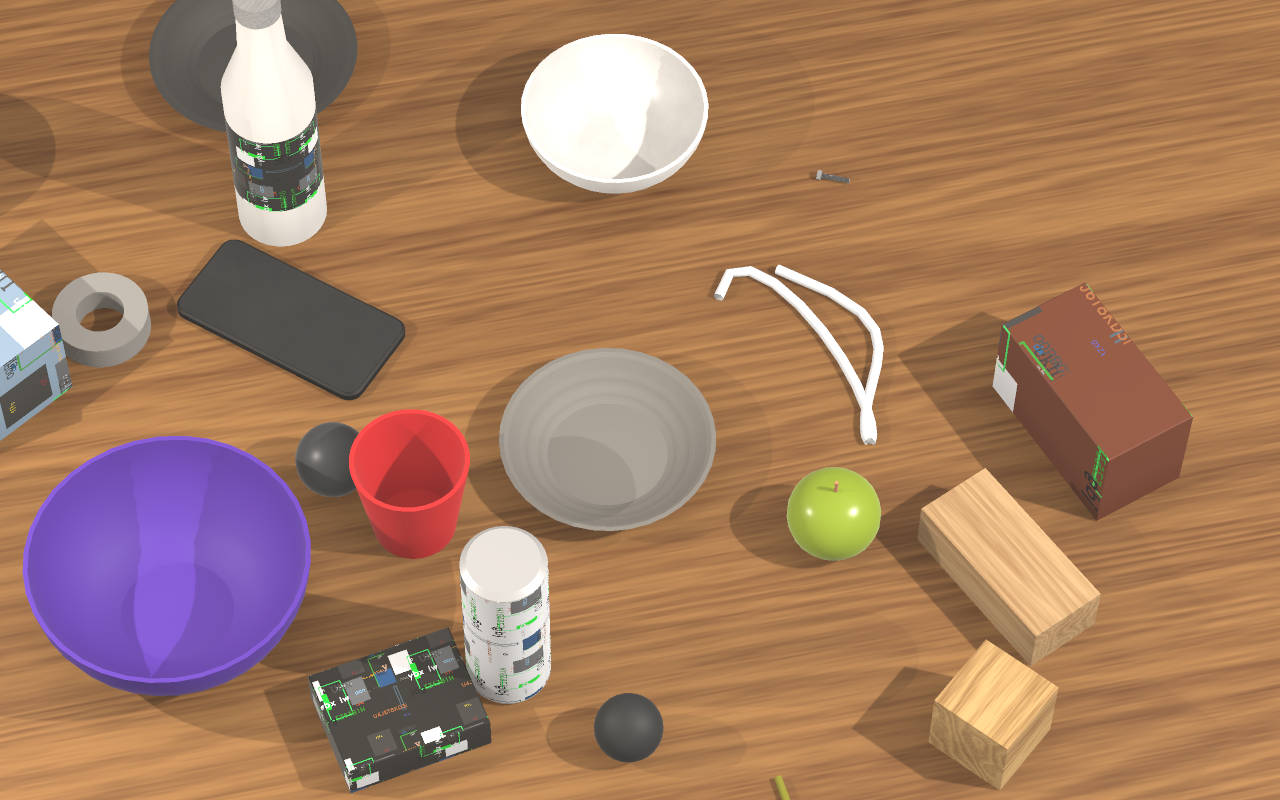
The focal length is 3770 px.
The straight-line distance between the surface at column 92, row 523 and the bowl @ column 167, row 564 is 0.05 meters.
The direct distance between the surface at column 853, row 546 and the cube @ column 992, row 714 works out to 0.16 meters.
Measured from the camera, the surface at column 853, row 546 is 2.38 meters away.
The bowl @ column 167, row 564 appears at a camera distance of 2.40 meters.
